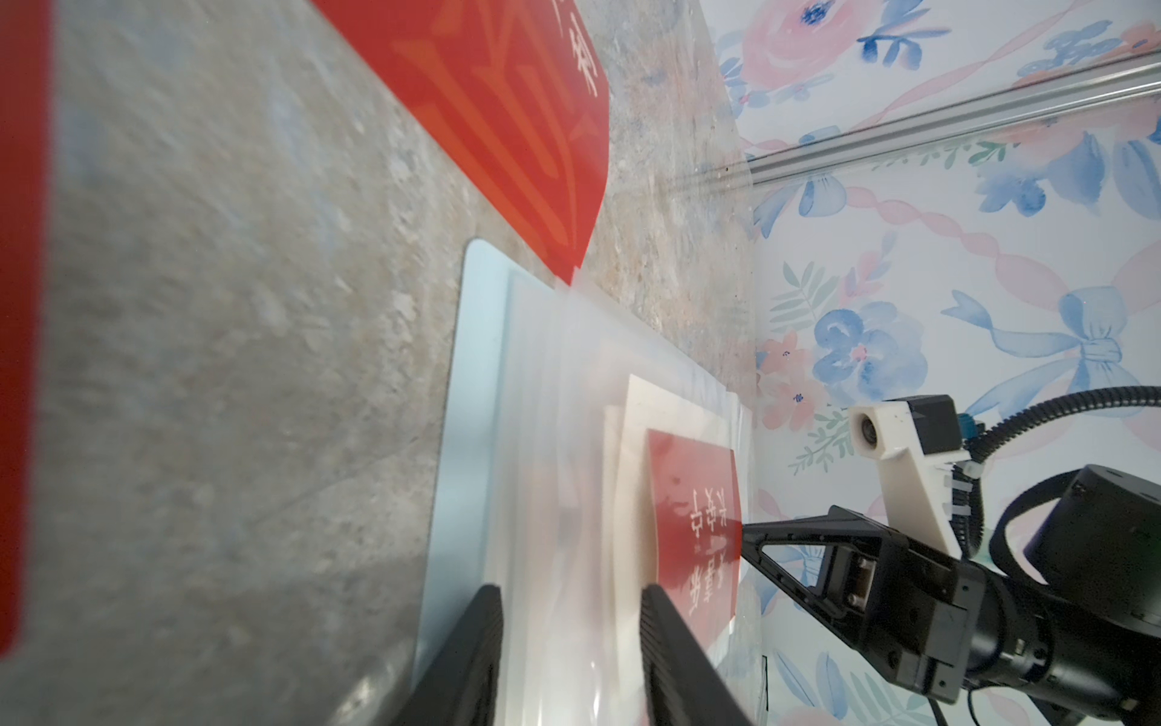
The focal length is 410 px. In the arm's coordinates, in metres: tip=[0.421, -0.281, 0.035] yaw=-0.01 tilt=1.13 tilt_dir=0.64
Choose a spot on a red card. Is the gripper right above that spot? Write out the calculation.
Red card: at (493, 69)
Going straight down, the gripper lands at: (530, 588)
Offset right in the image ≈ -0.017 m
Offset up in the image ≈ 0.120 m
Image right, in the arm's axes = (cos(yaw), sin(yaw)) = (cos(-0.01), sin(-0.01)) = (1.000, -0.010)
Image up, in the arm's axes = (-sin(yaw), cos(yaw)) = (0.010, 1.000)
Move = offset right · image right + offset up · image up = -0.017 · (1.000, -0.010) + 0.120 · (0.010, 1.000) = (-0.016, 0.120) m
Goal = tip + move = (0.421, -0.281) + (-0.016, 0.120) = (0.405, -0.161) m
Distance to move = √((-0.016)² + 0.120²) = 0.121 m
Lined up (within 0.02 m)? 0.121 ≥ 0.02, so no
